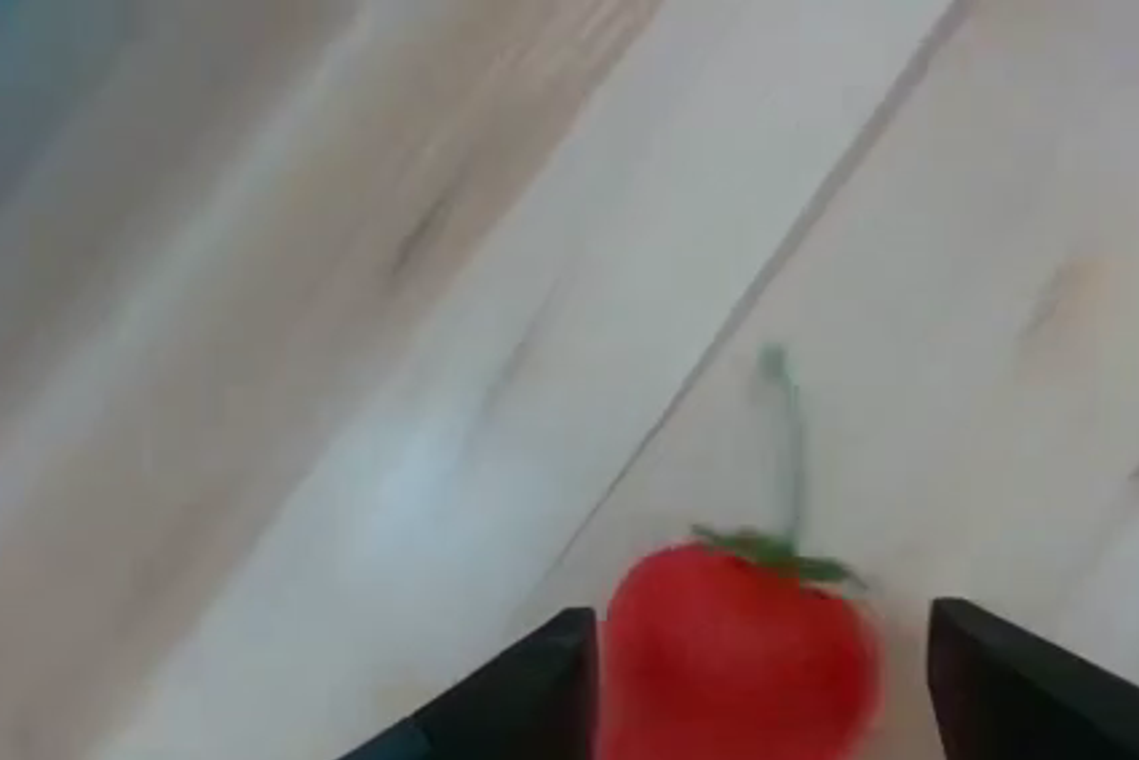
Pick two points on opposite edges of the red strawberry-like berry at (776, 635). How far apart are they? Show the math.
Physical size ≈ 4.4 cm
Edge pixels: (648, 556), (878, 698)
Apparent size = √((878 - 648)² + (698 - 556)²) = 270 px
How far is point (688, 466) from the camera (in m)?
0.150
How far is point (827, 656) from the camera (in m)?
0.132
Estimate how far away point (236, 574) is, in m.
0.147
